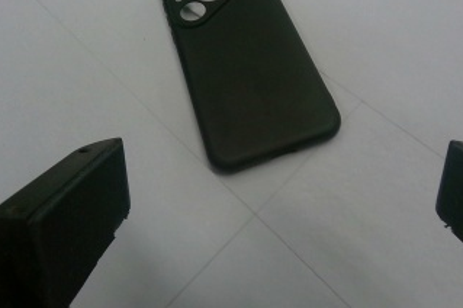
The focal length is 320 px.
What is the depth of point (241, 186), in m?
0.176
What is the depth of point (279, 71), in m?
0.193
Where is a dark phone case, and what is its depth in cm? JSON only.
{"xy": [266, 112], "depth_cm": 18.3}
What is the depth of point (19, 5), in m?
0.248
